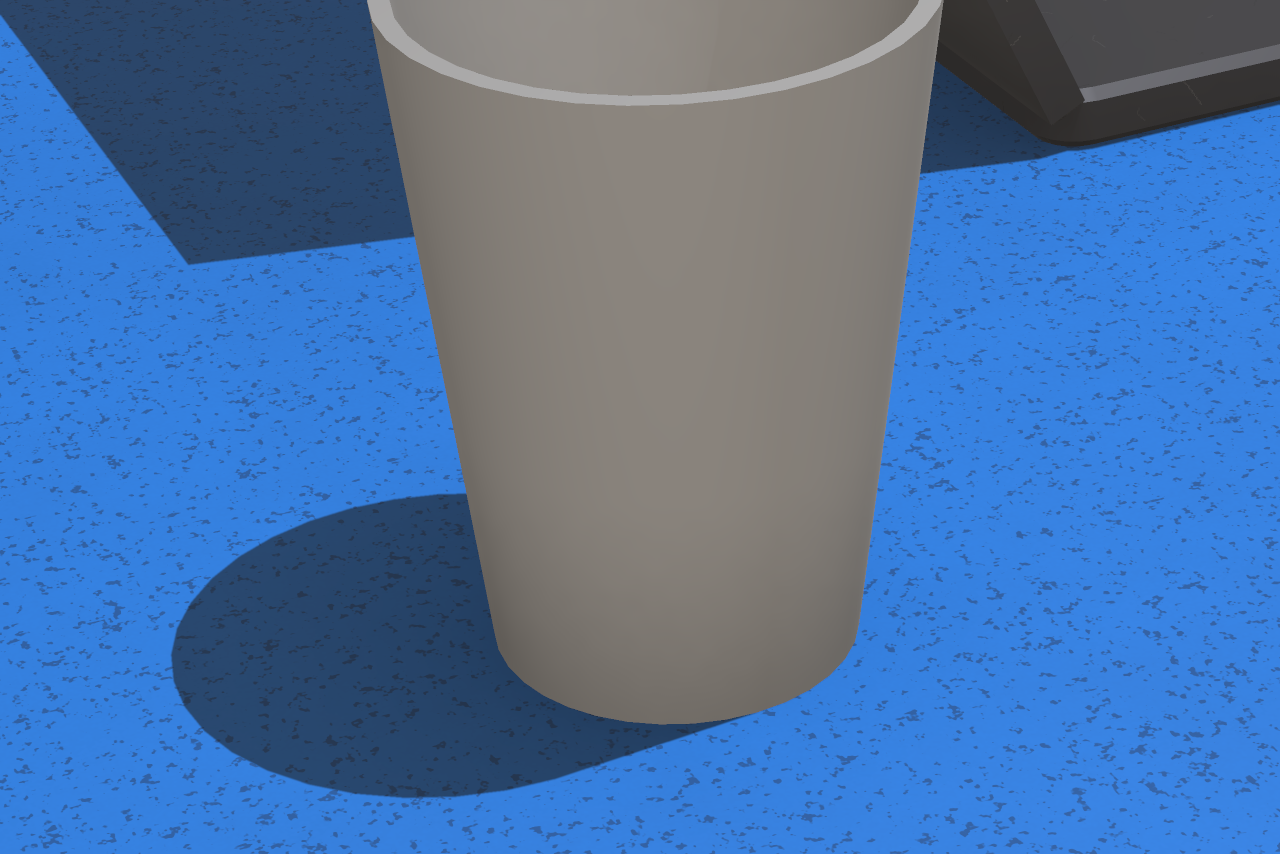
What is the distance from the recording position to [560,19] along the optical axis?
514 mm

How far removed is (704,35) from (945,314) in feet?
0.358

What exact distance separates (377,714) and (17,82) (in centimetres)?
24.2

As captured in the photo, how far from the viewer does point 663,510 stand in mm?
483

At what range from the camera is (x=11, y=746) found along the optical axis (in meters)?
0.506

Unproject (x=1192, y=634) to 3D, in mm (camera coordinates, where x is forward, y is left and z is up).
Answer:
(522, -82, -31)

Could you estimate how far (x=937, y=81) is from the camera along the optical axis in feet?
2.274

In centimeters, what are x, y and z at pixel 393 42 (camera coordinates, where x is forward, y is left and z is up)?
(46.3, 3.2, 5.1)

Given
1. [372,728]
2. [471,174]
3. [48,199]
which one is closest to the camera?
[471,174]

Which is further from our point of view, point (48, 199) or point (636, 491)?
point (48, 199)

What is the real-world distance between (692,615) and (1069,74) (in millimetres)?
198

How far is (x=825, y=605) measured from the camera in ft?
1.658

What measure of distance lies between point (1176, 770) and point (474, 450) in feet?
0.354

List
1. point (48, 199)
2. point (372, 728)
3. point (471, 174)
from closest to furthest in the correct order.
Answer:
point (471, 174), point (372, 728), point (48, 199)

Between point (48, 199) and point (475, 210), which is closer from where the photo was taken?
point (475, 210)

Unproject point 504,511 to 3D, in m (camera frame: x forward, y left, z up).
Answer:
(0.496, 0.019, -0.012)

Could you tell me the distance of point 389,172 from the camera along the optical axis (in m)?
0.666

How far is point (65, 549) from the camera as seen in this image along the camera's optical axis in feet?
1.813

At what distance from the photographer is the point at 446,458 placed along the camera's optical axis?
0.573 meters

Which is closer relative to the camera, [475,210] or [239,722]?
[475,210]

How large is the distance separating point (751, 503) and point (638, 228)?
0.049 meters

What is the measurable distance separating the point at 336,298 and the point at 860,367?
0.532 feet

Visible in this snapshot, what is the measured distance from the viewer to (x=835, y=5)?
50.4 cm
